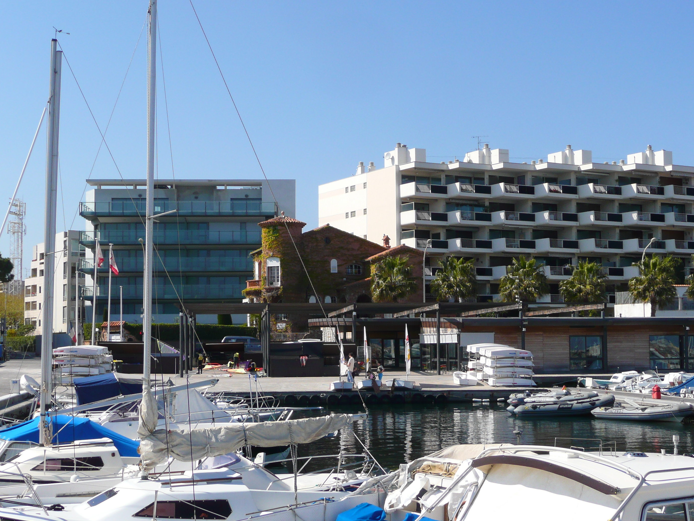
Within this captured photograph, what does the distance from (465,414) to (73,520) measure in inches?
1040

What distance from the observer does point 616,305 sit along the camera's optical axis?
62721mm

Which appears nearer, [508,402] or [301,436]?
[301,436]

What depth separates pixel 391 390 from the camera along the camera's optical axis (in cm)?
4138

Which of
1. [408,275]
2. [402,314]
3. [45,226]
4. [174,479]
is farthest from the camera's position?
[408,275]

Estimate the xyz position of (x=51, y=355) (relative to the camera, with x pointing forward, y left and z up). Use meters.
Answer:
(21.08, 8.58, -2.75)

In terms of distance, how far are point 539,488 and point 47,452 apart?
13860mm

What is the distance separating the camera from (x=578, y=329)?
5238 cm

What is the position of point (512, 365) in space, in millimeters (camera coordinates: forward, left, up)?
(43608, -10069, -6411)

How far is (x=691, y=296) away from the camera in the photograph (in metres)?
63.7

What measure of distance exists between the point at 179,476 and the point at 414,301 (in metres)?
58.8

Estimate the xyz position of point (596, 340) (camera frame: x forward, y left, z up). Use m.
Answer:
(52.81, -18.51, -5.90)

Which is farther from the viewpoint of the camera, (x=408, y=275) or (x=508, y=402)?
(x=408, y=275)

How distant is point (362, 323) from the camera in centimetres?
5593

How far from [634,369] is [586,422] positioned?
20883 millimetres

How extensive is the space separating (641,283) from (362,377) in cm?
2922

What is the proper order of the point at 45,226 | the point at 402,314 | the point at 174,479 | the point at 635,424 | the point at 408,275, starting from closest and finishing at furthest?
the point at 174,479
the point at 45,226
the point at 635,424
the point at 402,314
the point at 408,275

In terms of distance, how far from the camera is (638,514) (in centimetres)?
747

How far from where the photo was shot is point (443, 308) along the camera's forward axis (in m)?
52.0

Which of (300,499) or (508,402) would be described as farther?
(508,402)

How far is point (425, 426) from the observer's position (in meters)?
32.8

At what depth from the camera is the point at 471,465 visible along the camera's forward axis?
9458 millimetres

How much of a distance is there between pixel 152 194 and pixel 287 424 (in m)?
5.87
